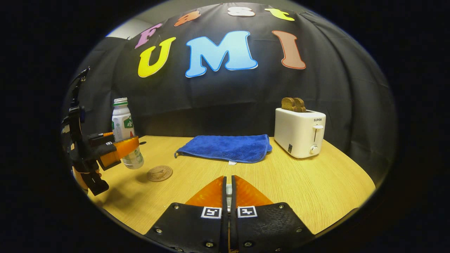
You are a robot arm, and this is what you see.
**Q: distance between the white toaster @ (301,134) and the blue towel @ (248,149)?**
Around 18.7 centimeters.

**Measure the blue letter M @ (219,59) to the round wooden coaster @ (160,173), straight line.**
Around 62.4 centimeters.

